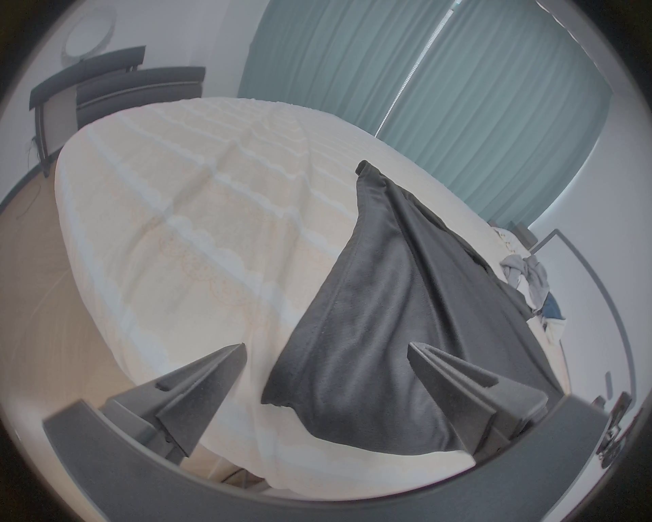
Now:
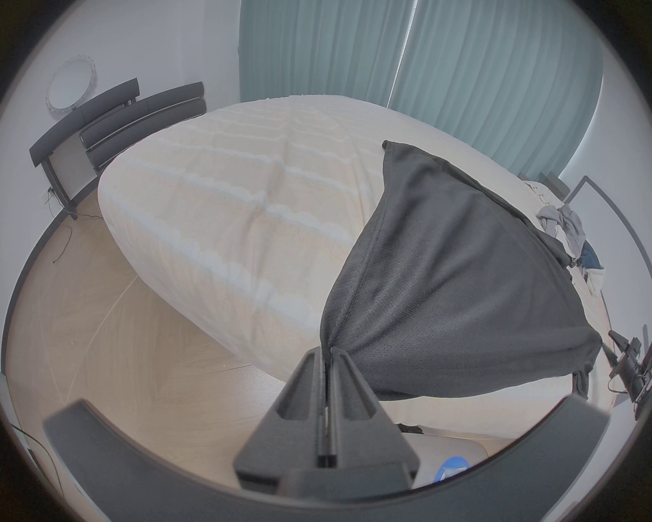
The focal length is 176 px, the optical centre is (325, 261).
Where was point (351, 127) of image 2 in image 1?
[321, 144]
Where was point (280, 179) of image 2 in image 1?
[200, 186]
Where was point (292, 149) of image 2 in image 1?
[236, 154]
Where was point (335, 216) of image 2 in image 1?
[238, 241]
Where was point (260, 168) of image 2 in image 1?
[187, 170]
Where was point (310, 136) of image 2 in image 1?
[267, 143]
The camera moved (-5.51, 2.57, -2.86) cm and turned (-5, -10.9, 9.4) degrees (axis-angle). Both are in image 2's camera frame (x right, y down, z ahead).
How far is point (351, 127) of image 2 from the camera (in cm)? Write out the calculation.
Same point in image 1: (321, 144)
Lens distortion: too large to triangulate
Depth by eye ≈ 36.9 cm
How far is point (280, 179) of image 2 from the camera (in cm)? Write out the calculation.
Same point in image 1: (200, 186)
Lens distortion: too large to triangulate
Depth by eye ≈ 19.0 cm
